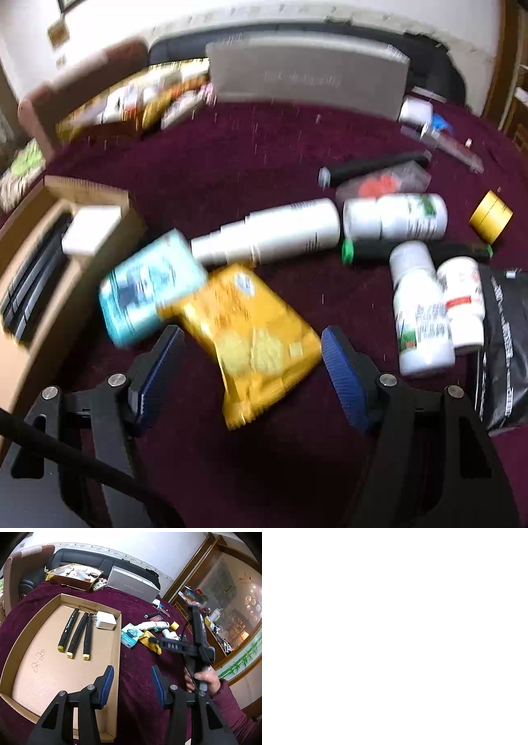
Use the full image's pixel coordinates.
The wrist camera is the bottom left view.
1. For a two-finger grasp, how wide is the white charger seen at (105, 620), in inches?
2.1 inches
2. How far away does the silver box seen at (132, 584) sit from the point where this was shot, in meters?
0.451 meters
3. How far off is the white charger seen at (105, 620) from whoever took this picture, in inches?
9.6 inches
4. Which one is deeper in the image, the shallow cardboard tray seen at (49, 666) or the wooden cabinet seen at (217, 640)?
The wooden cabinet
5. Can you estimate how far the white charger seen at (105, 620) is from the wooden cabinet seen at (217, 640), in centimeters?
106.6 centimeters
